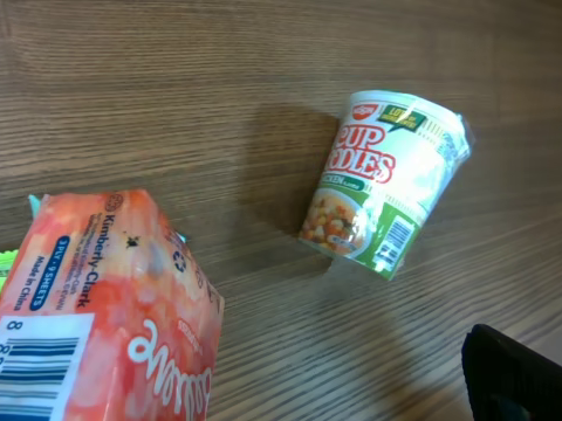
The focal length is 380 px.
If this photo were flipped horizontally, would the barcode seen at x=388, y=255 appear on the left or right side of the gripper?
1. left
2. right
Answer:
1. left
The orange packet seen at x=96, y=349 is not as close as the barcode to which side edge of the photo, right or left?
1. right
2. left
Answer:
1. right
